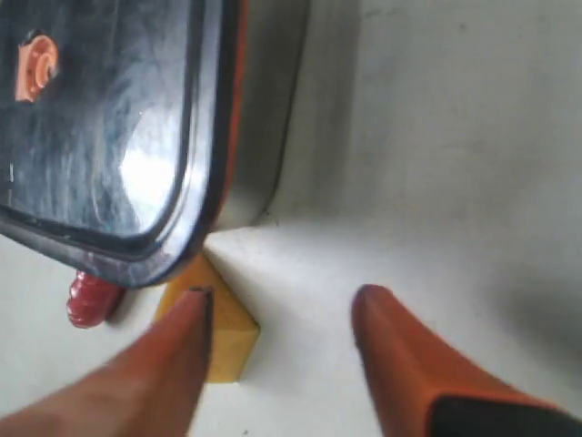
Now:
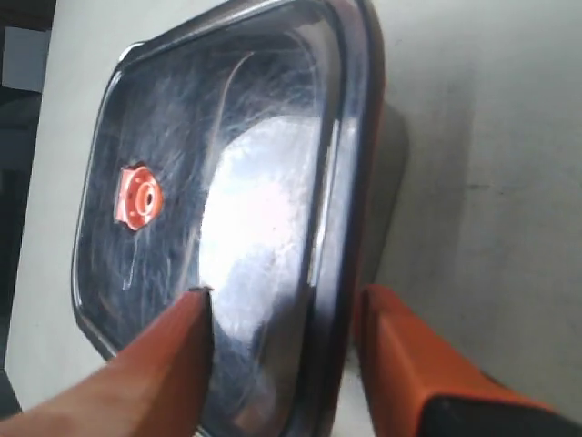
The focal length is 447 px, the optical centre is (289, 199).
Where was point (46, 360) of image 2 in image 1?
out of view
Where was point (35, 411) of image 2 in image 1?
on the gripper
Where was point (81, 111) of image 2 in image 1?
out of view
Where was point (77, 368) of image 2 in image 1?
[13, 324]
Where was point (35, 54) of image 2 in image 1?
out of view
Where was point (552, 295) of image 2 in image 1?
[446, 94]
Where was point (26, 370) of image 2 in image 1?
out of view
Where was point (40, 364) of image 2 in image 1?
out of view
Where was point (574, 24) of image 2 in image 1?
out of view
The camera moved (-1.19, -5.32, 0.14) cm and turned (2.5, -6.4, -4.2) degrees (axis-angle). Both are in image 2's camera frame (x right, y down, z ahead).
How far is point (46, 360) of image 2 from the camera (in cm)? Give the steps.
Same point in image 1: out of view, so can't triangulate
Depth by eye ≈ 60.4 cm
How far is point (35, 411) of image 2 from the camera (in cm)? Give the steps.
Same point in image 1: it moves with the camera, so can't triangulate
Depth by eye ≈ 6.4 cm
